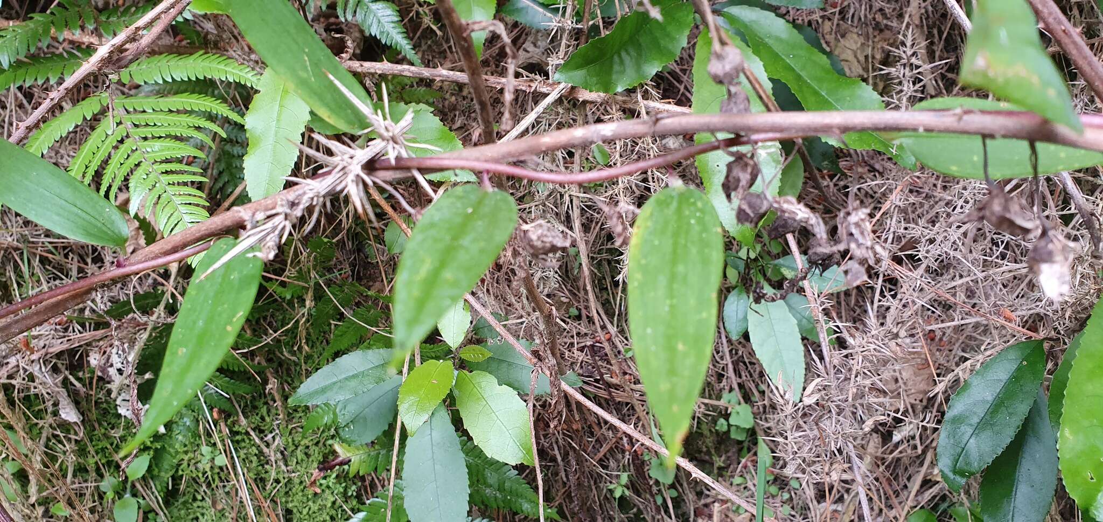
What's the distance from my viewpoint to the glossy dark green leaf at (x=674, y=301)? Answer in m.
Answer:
0.241m
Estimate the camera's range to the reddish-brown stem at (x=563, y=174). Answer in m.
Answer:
0.257m
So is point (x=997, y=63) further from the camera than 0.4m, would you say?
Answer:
No
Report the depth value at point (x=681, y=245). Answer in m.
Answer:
0.253m
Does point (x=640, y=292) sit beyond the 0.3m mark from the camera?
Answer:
No
